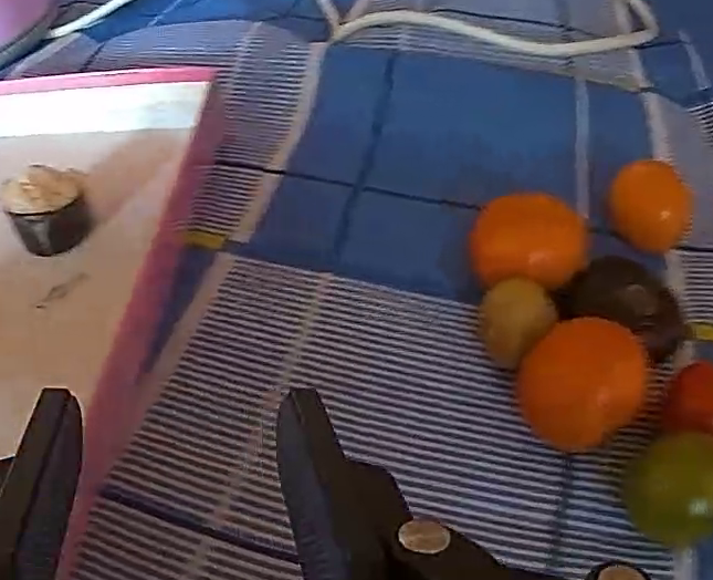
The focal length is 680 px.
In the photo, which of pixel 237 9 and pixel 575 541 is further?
pixel 237 9

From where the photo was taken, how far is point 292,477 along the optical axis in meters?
0.105

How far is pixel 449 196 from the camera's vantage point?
282 millimetres

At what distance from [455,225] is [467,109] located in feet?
0.243

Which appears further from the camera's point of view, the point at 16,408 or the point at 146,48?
the point at 146,48

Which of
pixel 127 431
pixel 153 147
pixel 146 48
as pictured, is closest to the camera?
pixel 127 431

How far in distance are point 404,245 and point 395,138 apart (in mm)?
67

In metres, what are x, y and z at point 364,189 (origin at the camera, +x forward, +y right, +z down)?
(0.285, 0.004, -0.042)

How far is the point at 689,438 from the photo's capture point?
6.75 inches

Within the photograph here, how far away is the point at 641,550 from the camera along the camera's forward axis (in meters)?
0.177

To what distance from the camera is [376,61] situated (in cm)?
32.5

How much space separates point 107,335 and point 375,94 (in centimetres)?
17.3

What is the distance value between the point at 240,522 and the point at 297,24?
0.951 feet

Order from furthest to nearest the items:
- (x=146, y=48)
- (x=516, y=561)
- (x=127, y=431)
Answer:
(x=146, y=48)
(x=127, y=431)
(x=516, y=561)

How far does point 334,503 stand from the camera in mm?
91

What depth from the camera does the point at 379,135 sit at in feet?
1.010

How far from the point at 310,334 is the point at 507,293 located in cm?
6.8

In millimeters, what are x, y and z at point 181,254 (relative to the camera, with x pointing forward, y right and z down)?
(254, -67, -14)

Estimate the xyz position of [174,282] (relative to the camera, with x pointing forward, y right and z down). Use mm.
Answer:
(246, -67, -2)

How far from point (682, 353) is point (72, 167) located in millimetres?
270

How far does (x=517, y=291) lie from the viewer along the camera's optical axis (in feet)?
0.699

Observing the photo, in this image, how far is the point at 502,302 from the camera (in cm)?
21.3

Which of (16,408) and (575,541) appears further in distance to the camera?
(16,408)
